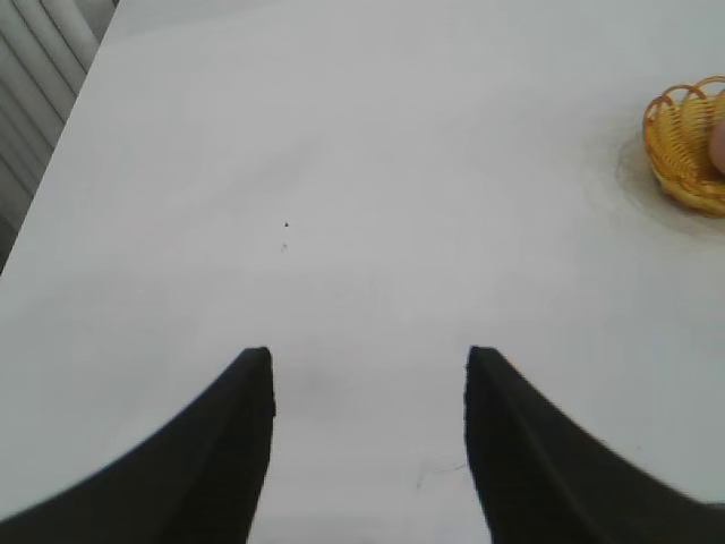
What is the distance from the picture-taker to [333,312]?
1.284 feet

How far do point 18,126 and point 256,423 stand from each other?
678mm

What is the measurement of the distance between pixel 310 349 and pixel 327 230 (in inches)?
3.80

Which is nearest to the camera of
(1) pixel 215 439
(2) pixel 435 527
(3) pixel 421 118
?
(1) pixel 215 439

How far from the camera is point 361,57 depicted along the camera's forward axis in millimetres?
548

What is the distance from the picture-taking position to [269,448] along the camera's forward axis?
120 mm

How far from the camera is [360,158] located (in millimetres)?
473

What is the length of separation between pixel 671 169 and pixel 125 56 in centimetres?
48.8

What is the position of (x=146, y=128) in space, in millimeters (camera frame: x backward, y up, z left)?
(-504, 110, 191)

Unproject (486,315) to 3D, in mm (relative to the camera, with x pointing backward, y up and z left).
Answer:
(-385, -39, -77)

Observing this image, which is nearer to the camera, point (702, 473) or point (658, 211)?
point (702, 473)

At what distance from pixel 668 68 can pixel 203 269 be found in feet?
1.42

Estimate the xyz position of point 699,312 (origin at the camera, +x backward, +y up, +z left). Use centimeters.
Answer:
(-38.0, -3.6, -21.3)

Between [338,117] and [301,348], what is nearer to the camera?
[301,348]

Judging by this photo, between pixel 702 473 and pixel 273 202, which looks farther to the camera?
pixel 273 202

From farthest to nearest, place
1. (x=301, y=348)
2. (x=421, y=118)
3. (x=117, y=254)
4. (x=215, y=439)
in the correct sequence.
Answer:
(x=421, y=118), (x=117, y=254), (x=301, y=348), (x=215, y=439)

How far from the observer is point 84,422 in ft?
1.17

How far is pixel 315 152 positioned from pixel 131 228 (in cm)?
15.3

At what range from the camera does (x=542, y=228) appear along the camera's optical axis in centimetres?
42.4

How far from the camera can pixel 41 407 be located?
0.36 m

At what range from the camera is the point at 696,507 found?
0.07 m

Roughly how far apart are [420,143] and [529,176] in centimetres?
9.1

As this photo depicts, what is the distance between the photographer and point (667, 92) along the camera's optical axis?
0.44m
